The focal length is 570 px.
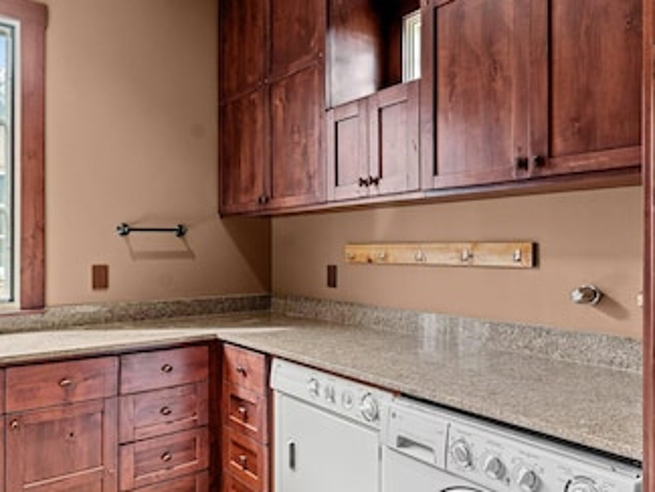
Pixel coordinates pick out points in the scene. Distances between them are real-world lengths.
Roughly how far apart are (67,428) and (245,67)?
1.88 metres

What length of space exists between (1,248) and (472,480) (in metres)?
2.29

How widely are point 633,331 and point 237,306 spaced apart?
2.09m

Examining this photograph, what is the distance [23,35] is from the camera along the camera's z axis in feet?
8.55

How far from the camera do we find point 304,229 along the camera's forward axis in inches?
124

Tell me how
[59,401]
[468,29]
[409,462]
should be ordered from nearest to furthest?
[409,462] → [468,29] → [59,401]

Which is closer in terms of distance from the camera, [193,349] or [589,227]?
[589,227]

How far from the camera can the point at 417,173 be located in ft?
6.40

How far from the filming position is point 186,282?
3064 millimetres

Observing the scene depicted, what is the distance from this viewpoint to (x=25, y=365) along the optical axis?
6.71ft

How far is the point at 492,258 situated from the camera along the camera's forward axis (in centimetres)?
213

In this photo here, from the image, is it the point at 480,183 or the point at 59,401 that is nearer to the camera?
the point at 480,183

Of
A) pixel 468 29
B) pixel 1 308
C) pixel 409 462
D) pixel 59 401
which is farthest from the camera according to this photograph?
pixel 1 308

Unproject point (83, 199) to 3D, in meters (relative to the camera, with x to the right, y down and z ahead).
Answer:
(-1.17, -0.22, 2.75)

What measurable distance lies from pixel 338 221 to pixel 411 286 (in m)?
0.60

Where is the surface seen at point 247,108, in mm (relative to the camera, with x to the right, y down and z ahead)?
(-404, -698, 2928)

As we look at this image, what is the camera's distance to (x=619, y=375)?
168 centimetres

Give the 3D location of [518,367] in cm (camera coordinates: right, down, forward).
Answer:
(61, 39, 179)

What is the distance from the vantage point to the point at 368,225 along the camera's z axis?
8.94 feet

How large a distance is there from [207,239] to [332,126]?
45.0 inches

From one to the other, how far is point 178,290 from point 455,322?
153cm

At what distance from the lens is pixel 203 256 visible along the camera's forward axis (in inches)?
123

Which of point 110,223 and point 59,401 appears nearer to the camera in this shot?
point 59,401
